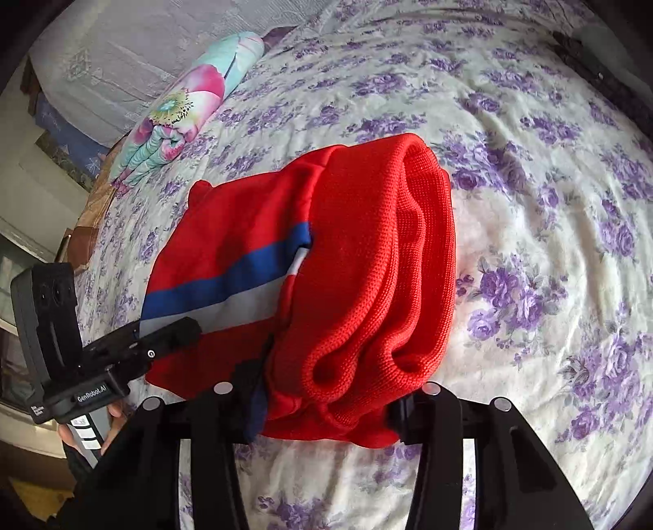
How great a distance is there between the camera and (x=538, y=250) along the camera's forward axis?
0.330ft

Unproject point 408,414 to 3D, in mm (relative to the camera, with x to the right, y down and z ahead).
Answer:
(26, 44, 70)

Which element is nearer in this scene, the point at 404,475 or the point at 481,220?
the point at 404,475

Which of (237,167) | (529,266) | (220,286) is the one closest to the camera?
(529,266)

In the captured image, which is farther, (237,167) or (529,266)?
(237,167)

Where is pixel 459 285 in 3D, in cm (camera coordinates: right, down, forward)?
(6.4, 0.4, 11.1)

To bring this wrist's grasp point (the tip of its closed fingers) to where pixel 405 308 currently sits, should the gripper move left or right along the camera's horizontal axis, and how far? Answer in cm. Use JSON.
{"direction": "right", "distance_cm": 2.5}

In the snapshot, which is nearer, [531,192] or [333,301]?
[333,301]

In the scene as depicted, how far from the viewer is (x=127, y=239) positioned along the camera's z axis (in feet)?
1.108

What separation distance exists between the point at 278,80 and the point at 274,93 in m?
0.068

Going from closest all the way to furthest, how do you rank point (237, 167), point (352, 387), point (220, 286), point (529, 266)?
1. point (352, 387)
2. point (529, 266)
3. point (220, 286)
4. point (237, 167)

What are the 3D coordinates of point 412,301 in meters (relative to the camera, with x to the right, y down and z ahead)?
(0.028, 0.008, 0.081)

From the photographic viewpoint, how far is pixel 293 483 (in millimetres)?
102

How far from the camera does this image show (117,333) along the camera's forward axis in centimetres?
16.5

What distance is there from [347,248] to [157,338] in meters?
0.135

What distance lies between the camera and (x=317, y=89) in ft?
0.874

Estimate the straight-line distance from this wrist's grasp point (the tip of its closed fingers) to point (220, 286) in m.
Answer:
0.070

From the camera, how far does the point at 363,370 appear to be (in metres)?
0.075

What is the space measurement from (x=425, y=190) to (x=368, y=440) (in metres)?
0.108

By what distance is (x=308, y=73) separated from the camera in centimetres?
31.9

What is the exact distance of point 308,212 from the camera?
105 millimetres

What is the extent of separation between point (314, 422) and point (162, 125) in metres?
0.499

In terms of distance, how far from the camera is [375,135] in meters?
0.178

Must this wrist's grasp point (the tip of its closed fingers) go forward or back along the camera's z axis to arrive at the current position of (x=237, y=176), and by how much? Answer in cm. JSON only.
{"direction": "forward", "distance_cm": 12.1}

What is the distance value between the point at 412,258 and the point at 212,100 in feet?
1.680

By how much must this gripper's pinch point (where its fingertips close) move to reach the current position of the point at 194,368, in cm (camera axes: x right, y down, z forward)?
(-8.9, 2.3, 1.2)

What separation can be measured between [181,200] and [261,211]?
25.1 cm
